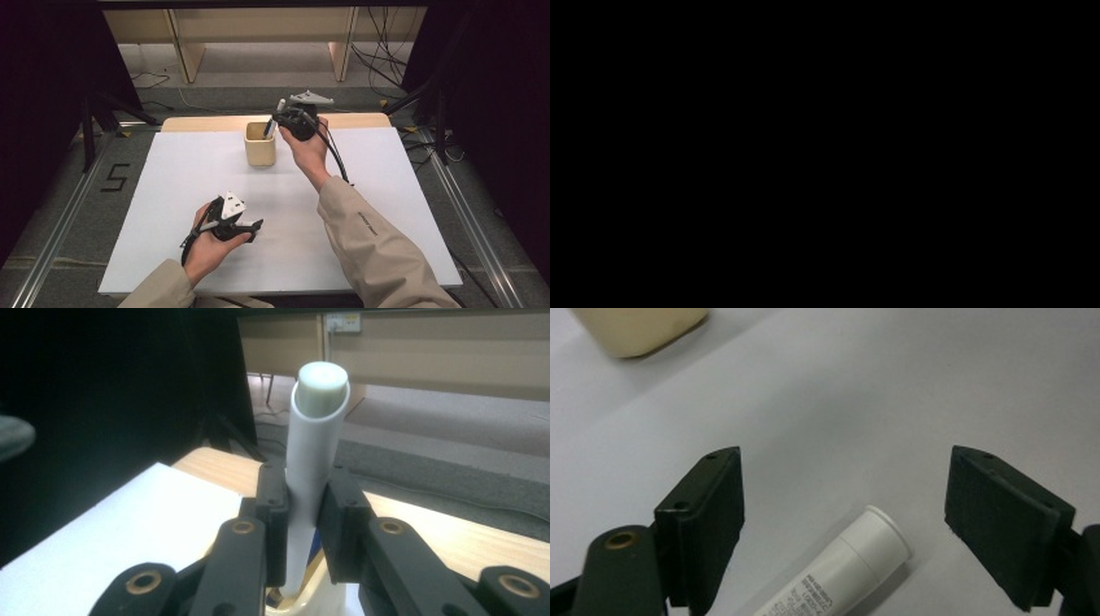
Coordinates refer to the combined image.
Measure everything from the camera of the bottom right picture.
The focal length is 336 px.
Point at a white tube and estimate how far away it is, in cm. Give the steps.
Position in the image: (831, 580)
Endpoints: (807, 566), (847, 609)
Span in pixels = √((847 - 807)² + (609 - 566)²) = 59 px
Physical span ≈ 2.0 cm
Distance = focal length · physical span / span in pixels = 336 · 2.0 / 59 = 11.4 cm
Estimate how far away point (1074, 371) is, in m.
0.195
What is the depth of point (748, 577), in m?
0.143
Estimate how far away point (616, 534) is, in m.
0.066
